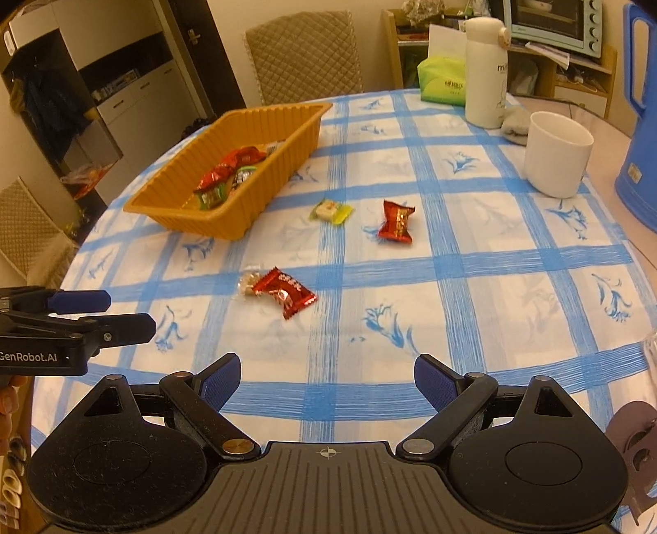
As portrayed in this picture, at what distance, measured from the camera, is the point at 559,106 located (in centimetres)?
44.4

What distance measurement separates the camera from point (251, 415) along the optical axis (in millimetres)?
220

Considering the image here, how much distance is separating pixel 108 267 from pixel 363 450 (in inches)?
19.20

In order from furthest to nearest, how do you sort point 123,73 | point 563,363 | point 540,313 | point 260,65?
point 123,73
point 260,65
point 540,313
point 563,363

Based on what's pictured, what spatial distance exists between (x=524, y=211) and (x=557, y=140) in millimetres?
92

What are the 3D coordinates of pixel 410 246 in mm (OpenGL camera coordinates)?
(79, 36, -287)

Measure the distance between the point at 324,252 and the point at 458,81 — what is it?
0.421 metres

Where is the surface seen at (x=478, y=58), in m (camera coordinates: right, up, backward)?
(0.219, 0.329, -0.318)

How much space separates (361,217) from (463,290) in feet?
0.448

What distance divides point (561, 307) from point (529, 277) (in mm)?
43

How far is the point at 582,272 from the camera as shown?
0.224 m

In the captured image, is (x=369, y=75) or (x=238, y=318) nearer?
(x=238, y=318)

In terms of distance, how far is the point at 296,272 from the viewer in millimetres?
298

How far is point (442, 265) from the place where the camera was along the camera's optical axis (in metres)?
0.266

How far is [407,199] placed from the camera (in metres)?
0.328

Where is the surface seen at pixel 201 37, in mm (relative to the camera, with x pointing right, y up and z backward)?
(-1271, 2465, -2128)

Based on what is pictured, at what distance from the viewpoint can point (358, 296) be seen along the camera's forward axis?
266 millimetres

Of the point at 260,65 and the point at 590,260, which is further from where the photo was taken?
the point at 260,65

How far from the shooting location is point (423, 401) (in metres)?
0.201

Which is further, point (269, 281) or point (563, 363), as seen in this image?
point (269, 281)

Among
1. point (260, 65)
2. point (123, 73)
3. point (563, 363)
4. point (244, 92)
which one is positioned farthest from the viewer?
point (123, 73)

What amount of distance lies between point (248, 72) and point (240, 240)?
1.301 meters

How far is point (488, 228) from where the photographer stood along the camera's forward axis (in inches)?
11.07
